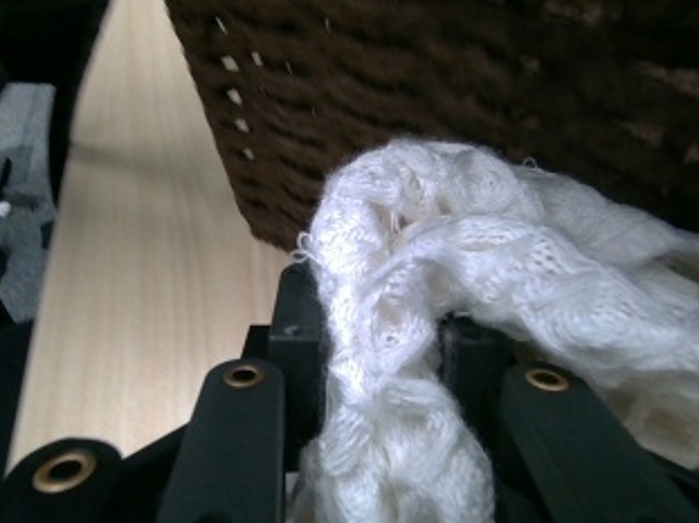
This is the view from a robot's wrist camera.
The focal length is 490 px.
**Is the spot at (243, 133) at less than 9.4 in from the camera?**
Yes

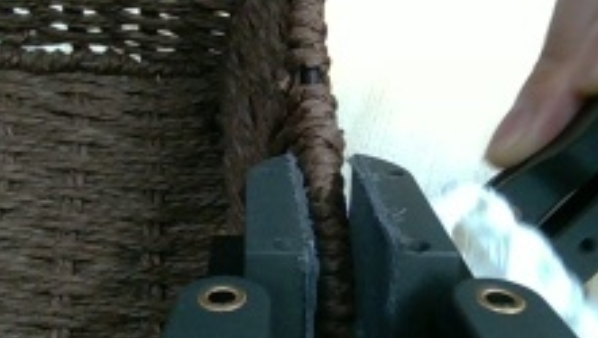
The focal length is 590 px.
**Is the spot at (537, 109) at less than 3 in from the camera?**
No

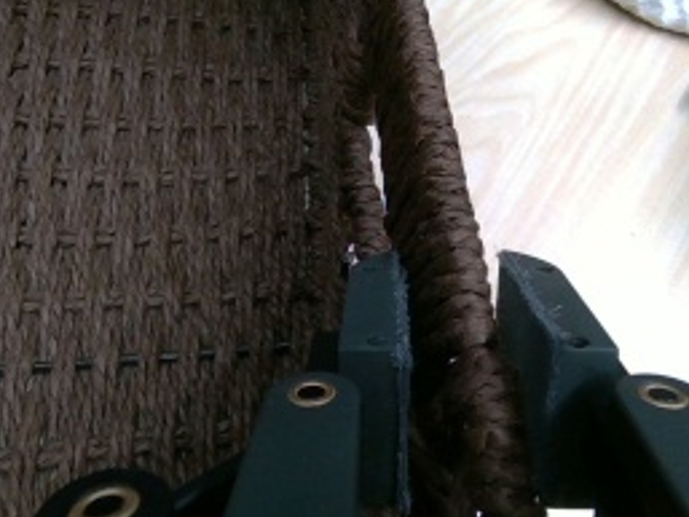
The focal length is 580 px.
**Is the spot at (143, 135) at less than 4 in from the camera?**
No

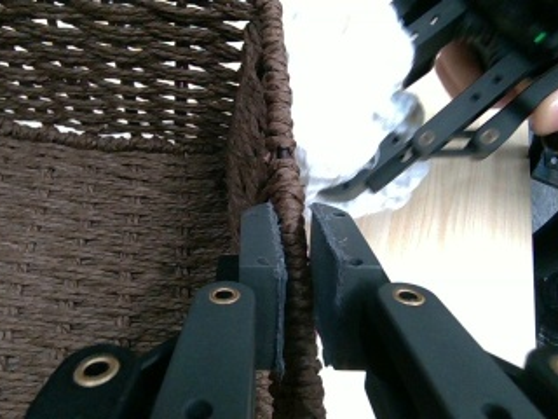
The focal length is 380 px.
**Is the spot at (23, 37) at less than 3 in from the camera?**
No

